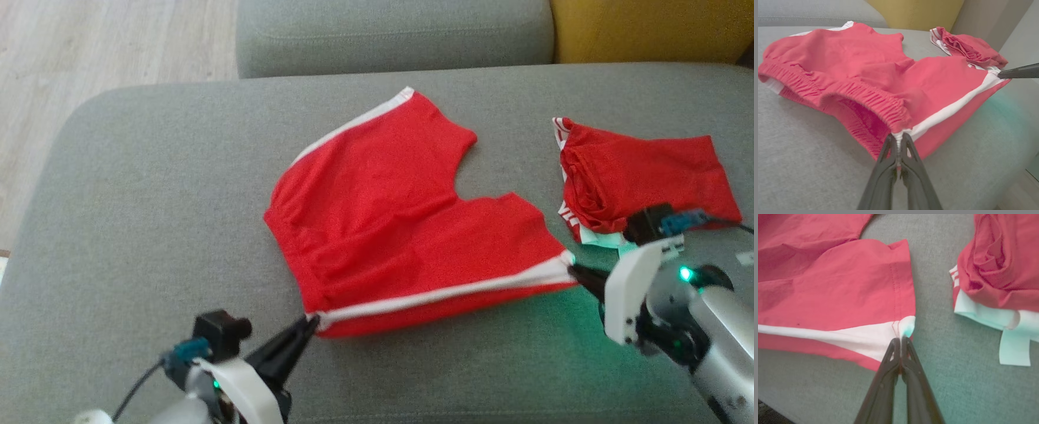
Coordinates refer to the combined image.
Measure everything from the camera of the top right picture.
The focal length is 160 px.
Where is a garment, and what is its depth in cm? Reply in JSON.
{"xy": [845, 65], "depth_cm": 23.5}
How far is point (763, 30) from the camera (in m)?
0.284
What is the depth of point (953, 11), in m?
0.709
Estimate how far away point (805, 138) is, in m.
0.163
